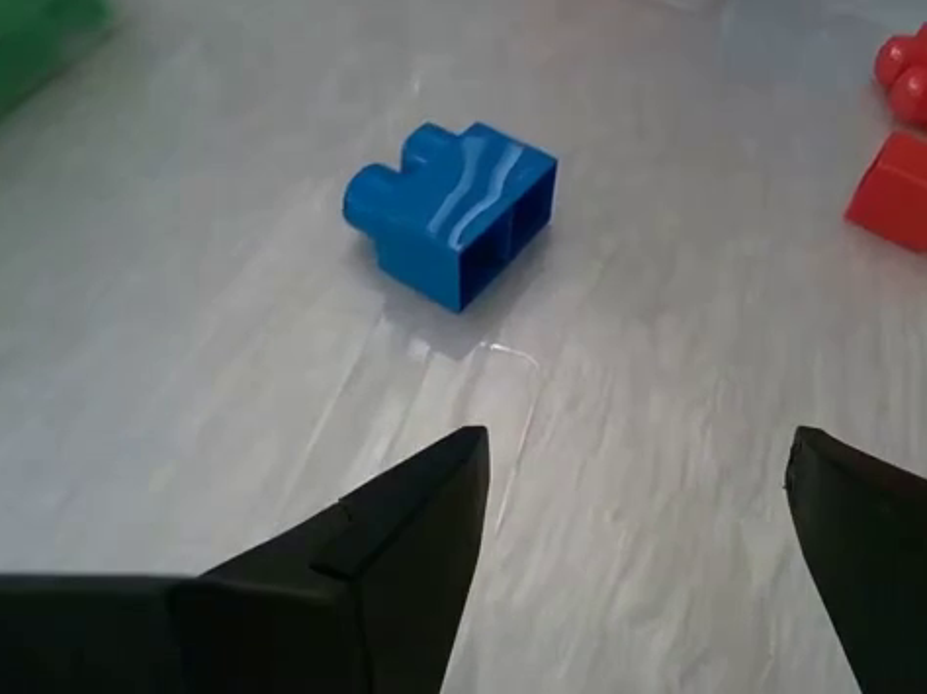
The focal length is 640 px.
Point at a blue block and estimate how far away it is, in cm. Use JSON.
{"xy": [452, 212], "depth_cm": 21.2}
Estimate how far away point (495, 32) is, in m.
0.338
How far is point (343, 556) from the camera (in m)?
0.064
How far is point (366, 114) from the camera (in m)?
0.284
